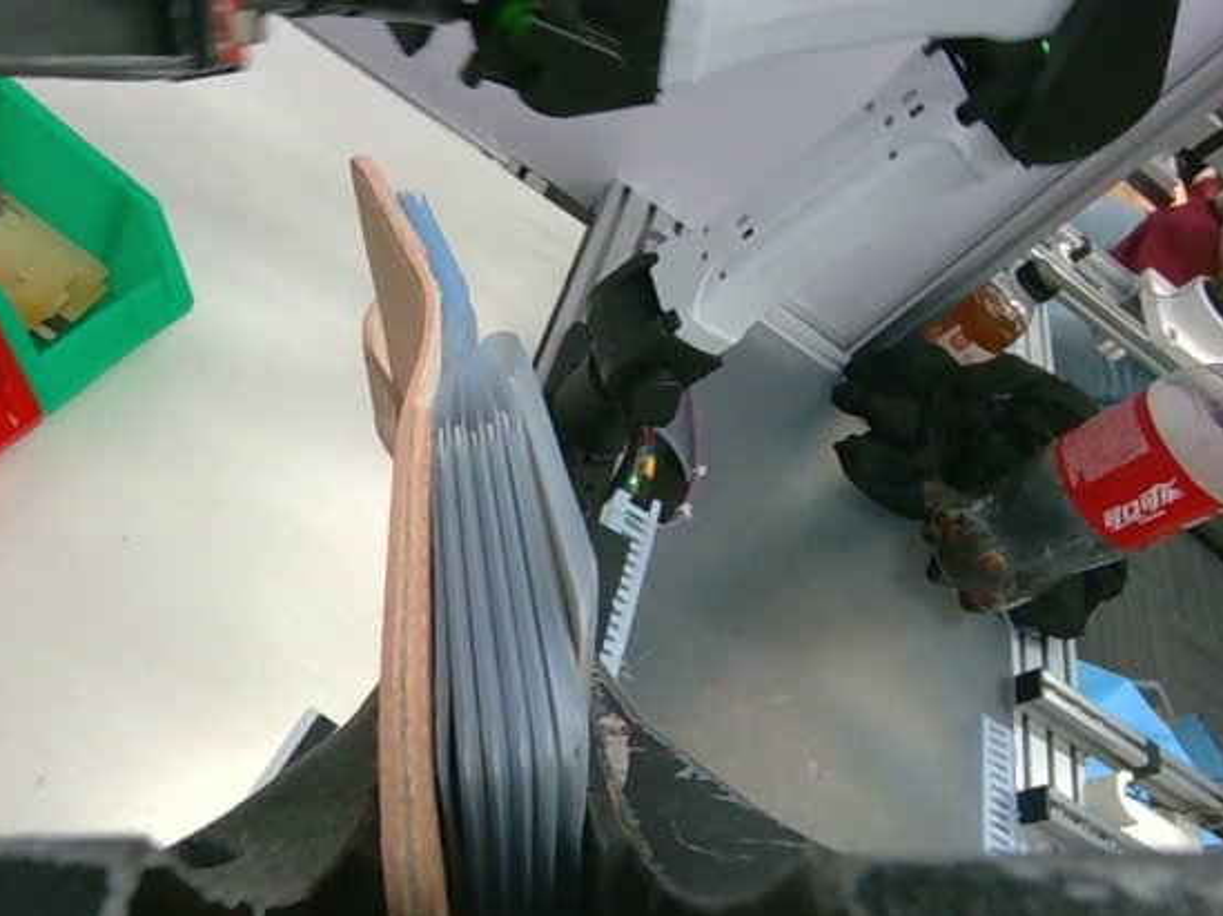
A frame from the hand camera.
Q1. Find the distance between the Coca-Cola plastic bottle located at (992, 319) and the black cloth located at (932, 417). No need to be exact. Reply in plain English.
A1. Looks like 13 centimetres.

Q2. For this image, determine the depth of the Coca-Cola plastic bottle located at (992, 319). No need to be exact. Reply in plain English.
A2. 89 centimetres, roughly.

